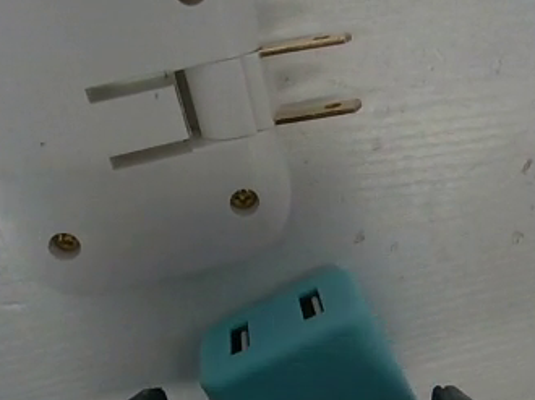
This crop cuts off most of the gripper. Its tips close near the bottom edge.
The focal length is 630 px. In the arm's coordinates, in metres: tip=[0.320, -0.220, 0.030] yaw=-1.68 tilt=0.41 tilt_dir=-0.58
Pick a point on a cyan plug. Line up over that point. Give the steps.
Cyan plug: pixel (302, 378)
Where the gripper would land: (301, 394)
Gap right in the image ≈ -0.001 m
Gap up in the image ≈ 0.013 m
Image right, in the arm's axes = (cos(yaw), sin(yaw)) = (cos(-1.68), sin(-1.68)) = (-0.109, -0.994)
Image up, in the arm's axes = (-sin(yaw), cos(yaw)) = (0.994, -0.109)
Move = gap right * image right + gap up * image up = -0.001 * (-0.109, -0.994) + 0.013 * (0.994, -0.109) = (0.013, 0.000) m
Target = tip + move = (0.320, -0.220) + (0.013, 0.000) = (0.333, -0.220) m
Length of the move = sqrt(0.013^2 + 0.000^2) = 0.013 m
Lined up to begin with (within 0.02 m)? 0.013 < 0.02, so yes
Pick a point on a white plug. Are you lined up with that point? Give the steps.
White plug: pixel (89, 54)
Where the gripper would land: (301, 394)
Gap right in the image ≈ -0.036 m
Gap up in the image ≈ 0.077 m
Image right, in the arm's axes = (cos(yaw), sin(yaw)) = (cos(-1.68), sin(-1.68)) = (-0.109, -0.994)
Image up, in the arm's axes = (-sin(yaw), cos(yaw)) = (0.994, -0.109)
Move = gap right * image right + gap up * image up = -0.036 * (-0.109, -0.994) + 0.077 * (0.994, -0.109) = (0.080, 0.027) m
Target = tip + move = (0.320, -0.220) + (0.080, 0.027) = (0.400, -0.193) m
Length of the move = sqrt(0.080^2 + 0.027^2) = 0.084 m
Lined up (within 0.02 m)? 0.084 >= 0.02, so no
